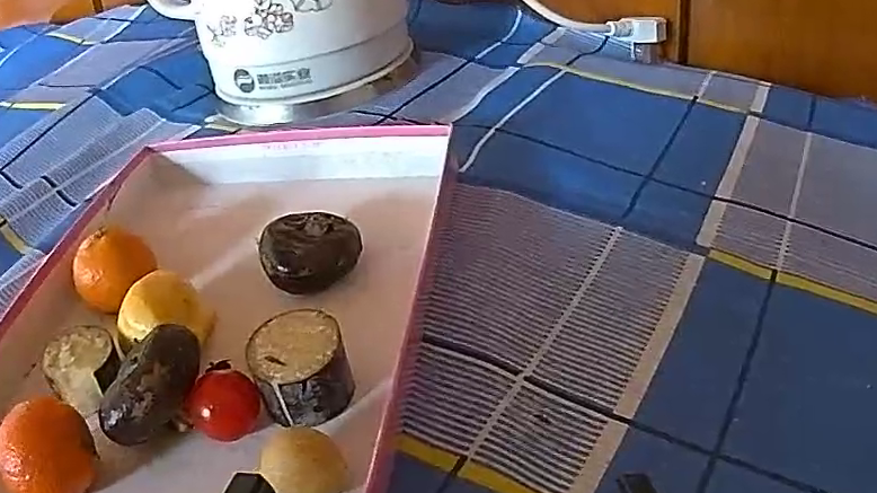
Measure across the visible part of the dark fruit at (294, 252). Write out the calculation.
Physical span ≈ 4.5 cm
Edges: (258, 252), (360, 252)
Span in the image = 360 - 258 = 102 px
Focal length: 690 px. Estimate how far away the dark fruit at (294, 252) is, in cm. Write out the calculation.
Distance from the camera = focal length · physical span / span in the image = 690 · 4.5 / 102 = 30.4 cm
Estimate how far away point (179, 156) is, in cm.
38.2
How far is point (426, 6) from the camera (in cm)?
57.3
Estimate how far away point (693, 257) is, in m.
0.31
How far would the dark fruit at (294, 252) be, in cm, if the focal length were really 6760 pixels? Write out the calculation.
Distance from the camera = focal length · physical span / span in the image = 6760 · 4.5 / 102 = 298.2 cm
